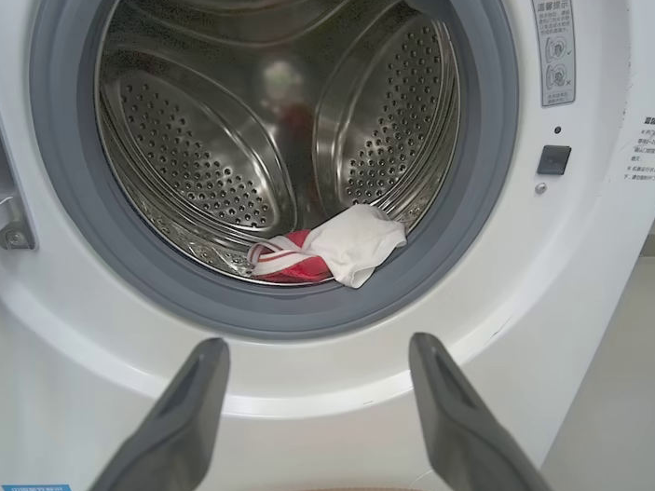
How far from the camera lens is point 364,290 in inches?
16.50

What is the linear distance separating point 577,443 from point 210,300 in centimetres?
65.4

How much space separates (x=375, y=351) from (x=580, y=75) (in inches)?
10.93

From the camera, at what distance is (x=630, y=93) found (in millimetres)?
325

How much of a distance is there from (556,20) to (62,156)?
0.352 meters

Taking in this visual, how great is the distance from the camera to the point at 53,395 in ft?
1.272

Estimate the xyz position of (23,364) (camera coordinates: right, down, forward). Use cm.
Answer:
(-25.7, 10.0, 37.1)

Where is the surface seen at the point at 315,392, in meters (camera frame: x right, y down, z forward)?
(-0.012, 0.147, 0.435)

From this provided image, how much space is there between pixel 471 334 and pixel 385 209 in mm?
152

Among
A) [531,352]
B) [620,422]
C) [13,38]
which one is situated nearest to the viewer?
[13,38]

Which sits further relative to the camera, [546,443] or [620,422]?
[620,422]

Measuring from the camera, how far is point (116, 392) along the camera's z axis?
392 mm

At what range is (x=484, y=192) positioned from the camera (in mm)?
366

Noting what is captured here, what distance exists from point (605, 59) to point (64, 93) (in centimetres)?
36.9

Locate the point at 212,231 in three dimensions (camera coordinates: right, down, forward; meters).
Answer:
(-0.119, -0.013, 0.478)

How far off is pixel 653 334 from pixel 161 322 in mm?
1083

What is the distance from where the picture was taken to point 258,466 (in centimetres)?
45.2

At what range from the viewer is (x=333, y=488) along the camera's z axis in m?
0.442

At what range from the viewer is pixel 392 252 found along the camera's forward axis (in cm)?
44.3

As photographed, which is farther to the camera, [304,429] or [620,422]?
[620,422]

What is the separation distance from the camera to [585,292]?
394mm

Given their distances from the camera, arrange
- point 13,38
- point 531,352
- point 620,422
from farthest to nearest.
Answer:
point 620,422
point 531,352
point 13,38
